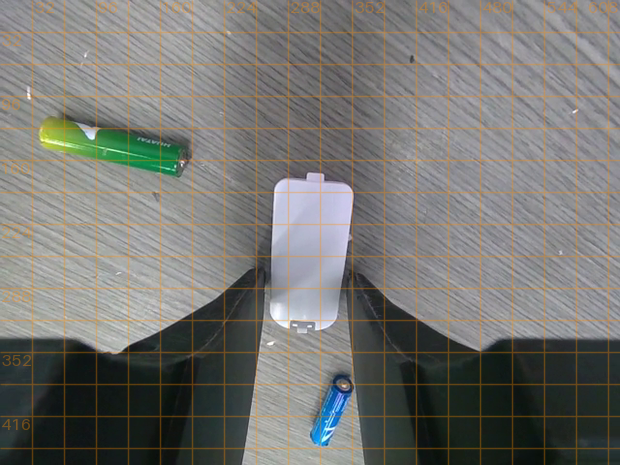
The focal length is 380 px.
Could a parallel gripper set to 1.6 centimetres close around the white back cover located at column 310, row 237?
no
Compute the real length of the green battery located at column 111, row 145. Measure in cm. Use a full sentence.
The span of the green battery located at column 111, row 145 along its longest direction is 4.4 centimetres.
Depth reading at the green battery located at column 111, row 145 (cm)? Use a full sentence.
The distance between the camera and the green battery located at column 111, row 145 comes out to 11.6 centimetres.
